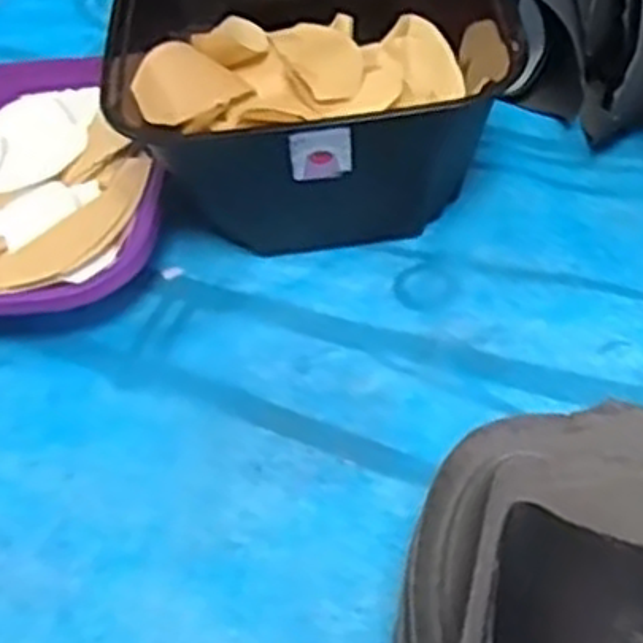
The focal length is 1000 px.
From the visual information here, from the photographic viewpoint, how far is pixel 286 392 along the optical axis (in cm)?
43.6

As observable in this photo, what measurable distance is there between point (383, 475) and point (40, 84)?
0.319m

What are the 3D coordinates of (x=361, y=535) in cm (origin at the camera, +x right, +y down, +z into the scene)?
(1.5, 8.1, 38.7)

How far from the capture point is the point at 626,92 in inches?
17.82

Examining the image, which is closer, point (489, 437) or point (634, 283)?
point (489, 437)

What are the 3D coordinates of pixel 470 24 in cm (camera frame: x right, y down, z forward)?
(7.8, -15.6, 50.9)

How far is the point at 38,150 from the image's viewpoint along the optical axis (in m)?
0.549

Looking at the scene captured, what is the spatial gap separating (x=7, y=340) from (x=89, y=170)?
10.8 cm

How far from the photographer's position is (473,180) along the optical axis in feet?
1.637

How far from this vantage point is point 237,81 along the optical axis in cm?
49.1

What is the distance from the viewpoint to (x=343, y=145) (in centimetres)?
40.9

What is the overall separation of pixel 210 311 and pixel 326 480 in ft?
0.357

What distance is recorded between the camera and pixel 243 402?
17.02 inches

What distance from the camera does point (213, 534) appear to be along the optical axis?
392 mm

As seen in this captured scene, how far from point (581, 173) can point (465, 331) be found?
11.8cm

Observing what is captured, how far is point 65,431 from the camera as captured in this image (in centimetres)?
43.1

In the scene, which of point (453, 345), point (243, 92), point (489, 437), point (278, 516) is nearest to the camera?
point (489, 437)

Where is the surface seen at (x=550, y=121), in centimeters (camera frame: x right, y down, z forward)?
(12.4, -10.9, 53.0)

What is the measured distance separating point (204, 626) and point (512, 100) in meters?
0.321

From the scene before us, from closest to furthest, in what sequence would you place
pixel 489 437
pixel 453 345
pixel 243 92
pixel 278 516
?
pixel 489 437, pixel 278 516, pixel 453 345, pixel 243 92

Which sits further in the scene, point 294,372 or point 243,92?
point 243,92

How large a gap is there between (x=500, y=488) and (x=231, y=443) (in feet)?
0.411

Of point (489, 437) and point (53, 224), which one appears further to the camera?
point (53, 224)
